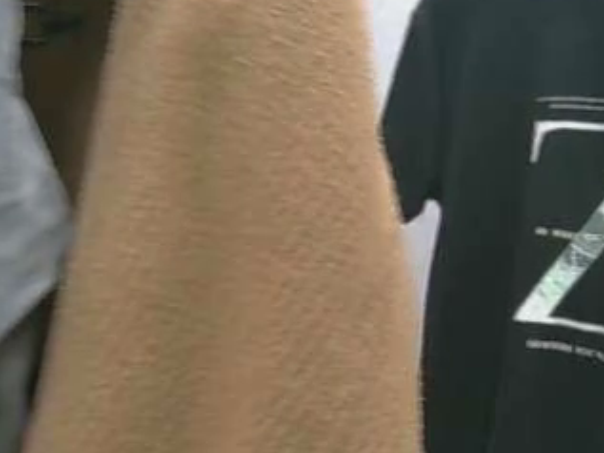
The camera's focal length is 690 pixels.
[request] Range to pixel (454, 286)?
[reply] about 0.659 meters
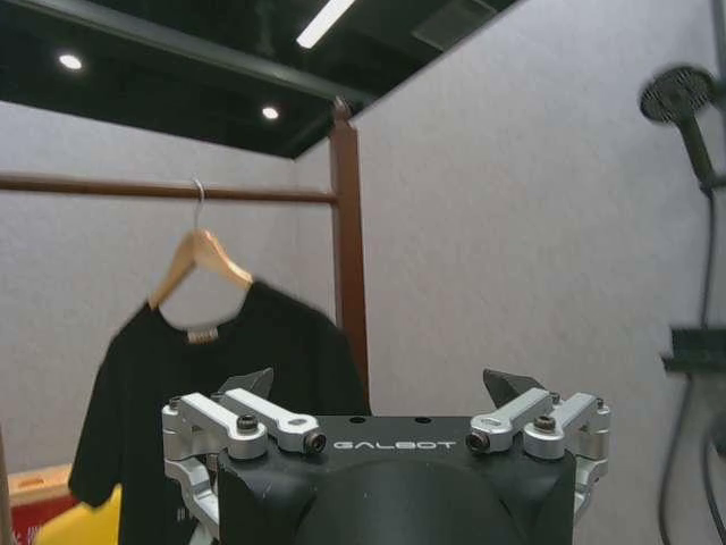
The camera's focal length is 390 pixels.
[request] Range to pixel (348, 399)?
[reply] about 0.543 meters
